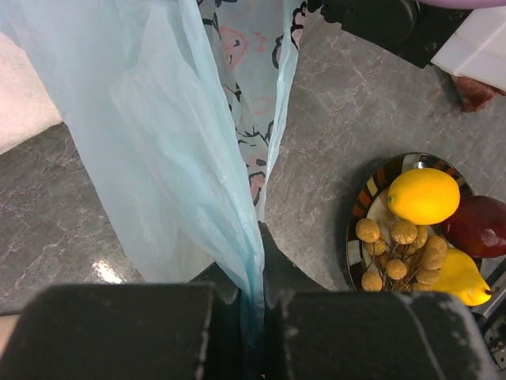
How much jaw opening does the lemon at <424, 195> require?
My estimate is 8.1 cm.
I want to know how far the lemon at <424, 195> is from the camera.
Roughly 33.8 cm from the viewpoint.
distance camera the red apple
Looks like 36.0 cm.
